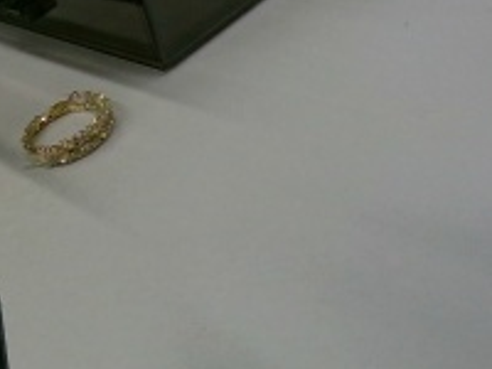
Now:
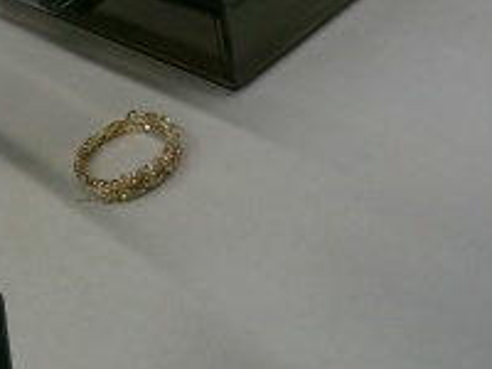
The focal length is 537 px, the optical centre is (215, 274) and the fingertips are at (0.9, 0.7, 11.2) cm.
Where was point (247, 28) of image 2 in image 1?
[170, 15]
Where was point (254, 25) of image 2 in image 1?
[178, 13]
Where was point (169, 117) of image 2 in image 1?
[103, 94]
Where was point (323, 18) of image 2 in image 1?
[241, 8]
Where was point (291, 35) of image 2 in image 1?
[213, 22]
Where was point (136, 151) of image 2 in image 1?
[76, 124]
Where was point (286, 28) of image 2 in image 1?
[208, 15]
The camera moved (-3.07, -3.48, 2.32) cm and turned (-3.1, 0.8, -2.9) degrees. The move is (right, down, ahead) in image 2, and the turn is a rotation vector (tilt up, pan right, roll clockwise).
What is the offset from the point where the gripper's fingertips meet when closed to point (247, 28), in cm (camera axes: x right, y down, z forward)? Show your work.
In image 1: (170, 15)
Lens distortion: small
Corrected for the turn = (170, 15) rotated by (3.1, -0.8, 2.9) degrees = (175, -24)
Parallax in x = 175 − 247 = -72 px
Pixels from centre = 175 − 215 = -40 px
Depth = (focal length × move right − pixels from centre × move ahead) / parallax = (537 × (-3.07) − (-40) × 2.32) / (-72) = (-1648.59 − (-92.8)) / (-72) = -1555.79 / (-72) = 21.6 cm
Right of the camera = (x − centre x) × depth / focal length = (247 − 215) × 21.6 / 537 = 1.3 cm
Down from the camera = (y − centre y) × depth / focal length = (28 − 274) × 21.6 / 537 = -9.9 cm
From the fingertips = (right, down, depth) − fingertips = (1.3, -9.9, 21.6) − (0.9, 0.7, 11.2) = (0.4, -10.6, 10.4) cm
Is that point where the fingertips would close? no
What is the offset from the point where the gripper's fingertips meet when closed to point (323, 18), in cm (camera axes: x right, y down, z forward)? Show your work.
In image 1: (241, 8)
Lens distortion: small
Corrected for the turn = (241, 8) rotated by (3.1, -0.8, 2.9) degrees = (249, -27)
Parallax in x = 249 − 323 = -74 px
Pixels from centre = 249 − 215 = 34 px
Depth = (focal length × move right − pixels from centre × move ahead) / parallax = (537 × (-3.07) − 34 × 2.32) / (-74) = (-1648.59 − 78.88) / (-74) = -1727.47 / (-74) = 23.3 cm
Right of the camera = (x − centre x) × depth / focal length = (323 − 215) × 23.3 / 537 = 4.7 cm
Down from the camera = (y − centre y) × depth / focal length = (18 − 274) × 23.3 / 537 = -11.1 cm
From the fingertips = (right, down, depth) − fingertips = (4.7, -11.1, 23.3) − (0.9, 0.7, 11.2) = (3.8, -11.8, 12.1) cm
Is that point where the fingertips would close? no
